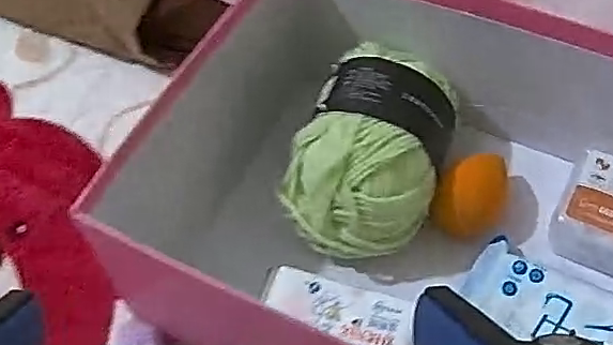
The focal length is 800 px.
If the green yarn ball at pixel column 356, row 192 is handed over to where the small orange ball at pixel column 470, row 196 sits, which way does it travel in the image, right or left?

right

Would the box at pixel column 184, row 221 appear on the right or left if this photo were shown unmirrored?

left

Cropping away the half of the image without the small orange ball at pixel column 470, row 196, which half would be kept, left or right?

right

